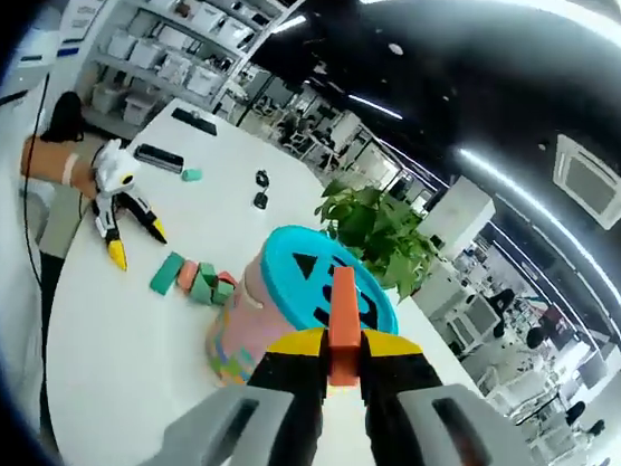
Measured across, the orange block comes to 0.6 in.
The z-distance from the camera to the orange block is 5.2 in.
